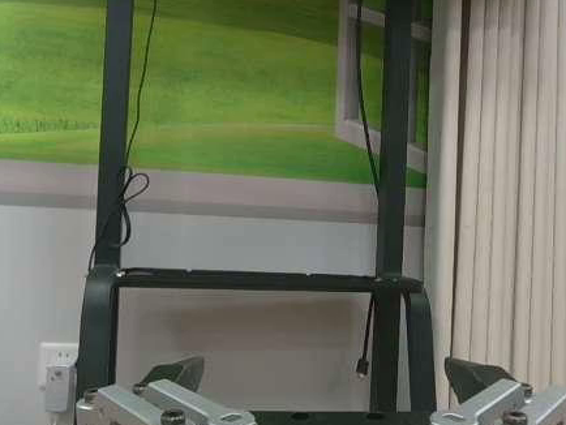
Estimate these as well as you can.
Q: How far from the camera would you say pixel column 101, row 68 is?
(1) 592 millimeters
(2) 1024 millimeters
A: 2
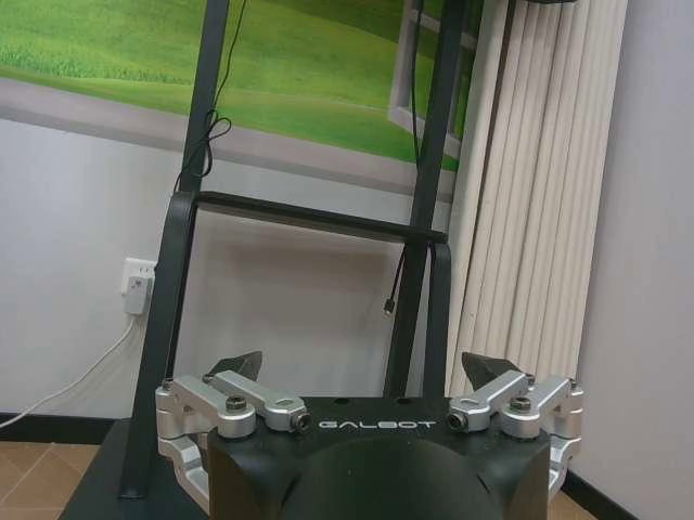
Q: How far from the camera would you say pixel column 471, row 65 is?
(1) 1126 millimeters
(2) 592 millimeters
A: 1
